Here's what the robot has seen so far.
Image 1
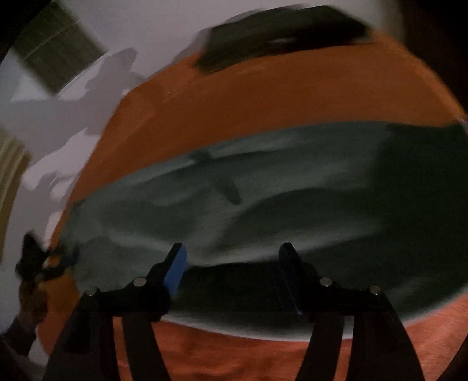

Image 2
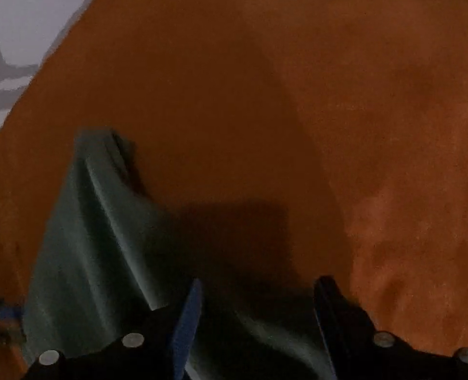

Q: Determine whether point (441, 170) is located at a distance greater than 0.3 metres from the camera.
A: No.
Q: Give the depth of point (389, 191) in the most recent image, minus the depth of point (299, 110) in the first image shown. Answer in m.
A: -0.047 metres.
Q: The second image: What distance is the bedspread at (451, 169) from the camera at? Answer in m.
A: 0.145 metres.
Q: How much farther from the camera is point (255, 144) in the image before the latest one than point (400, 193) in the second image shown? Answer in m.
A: 0.046 metres.
